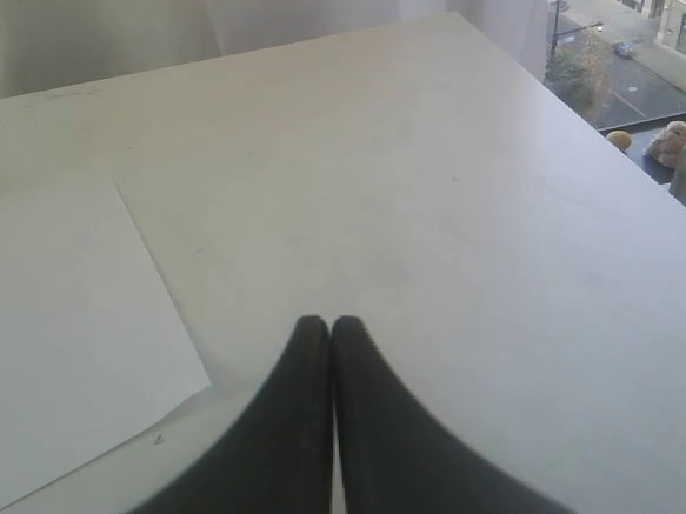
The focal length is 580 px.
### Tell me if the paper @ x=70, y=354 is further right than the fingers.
Nope.

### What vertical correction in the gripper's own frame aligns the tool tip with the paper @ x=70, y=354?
The gripper should go 12.3 cm down.

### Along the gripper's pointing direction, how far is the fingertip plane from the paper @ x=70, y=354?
I'd say 18.5 cm.

